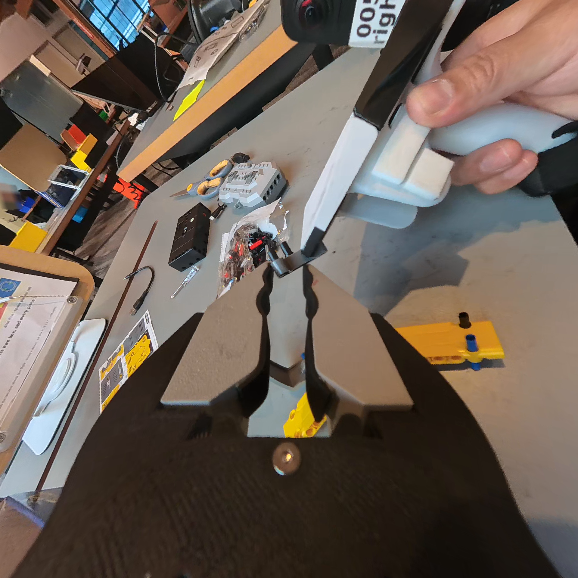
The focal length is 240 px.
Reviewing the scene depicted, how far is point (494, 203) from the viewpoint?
16.7 cm

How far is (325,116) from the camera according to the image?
33.8 cm

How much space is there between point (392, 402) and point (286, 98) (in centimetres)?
53.5

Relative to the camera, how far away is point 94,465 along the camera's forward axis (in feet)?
0.171

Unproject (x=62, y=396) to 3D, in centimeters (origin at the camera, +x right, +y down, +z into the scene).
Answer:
(-39.6, 18.7, 42.4)

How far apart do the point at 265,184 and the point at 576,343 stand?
11.33 inches

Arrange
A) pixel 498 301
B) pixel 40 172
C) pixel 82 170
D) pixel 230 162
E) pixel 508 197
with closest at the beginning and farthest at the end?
pixel 498 301
pixel 508 197
pixel 230 162
pixel 40 172
pixel 82 170

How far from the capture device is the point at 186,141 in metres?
0.569

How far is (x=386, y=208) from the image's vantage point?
0.151 m

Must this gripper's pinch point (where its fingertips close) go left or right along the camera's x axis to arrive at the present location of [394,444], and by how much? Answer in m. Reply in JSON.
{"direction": "right", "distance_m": 0.024}

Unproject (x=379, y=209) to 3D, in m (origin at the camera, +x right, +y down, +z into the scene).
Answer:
(0.056, -0.049, 0.151)

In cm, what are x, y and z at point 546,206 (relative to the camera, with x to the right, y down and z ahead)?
(15.8, -5.0, 14.9)

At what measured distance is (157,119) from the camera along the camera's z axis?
2.171ft

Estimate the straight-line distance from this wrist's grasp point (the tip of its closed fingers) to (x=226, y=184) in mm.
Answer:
246

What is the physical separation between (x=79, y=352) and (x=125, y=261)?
209mm

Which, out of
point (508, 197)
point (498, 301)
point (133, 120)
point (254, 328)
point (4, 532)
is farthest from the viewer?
point (133, 120)

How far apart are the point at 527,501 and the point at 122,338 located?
0.480 metres

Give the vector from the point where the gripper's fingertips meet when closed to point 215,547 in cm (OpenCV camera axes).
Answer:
(-1.2, 5.7, -11.3)

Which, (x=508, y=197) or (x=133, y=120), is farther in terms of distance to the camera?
(x=133, y=120)

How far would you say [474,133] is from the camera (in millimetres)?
128

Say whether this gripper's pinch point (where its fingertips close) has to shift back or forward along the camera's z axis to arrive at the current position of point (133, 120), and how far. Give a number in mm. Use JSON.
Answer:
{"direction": "forward", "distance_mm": 836}

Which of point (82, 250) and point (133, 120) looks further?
point (82, 250)

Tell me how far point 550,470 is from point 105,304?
25.43 inches

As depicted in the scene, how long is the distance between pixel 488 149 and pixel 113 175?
7.312ft

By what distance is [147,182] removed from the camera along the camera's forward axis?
2.189 meters

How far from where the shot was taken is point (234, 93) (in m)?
0.451
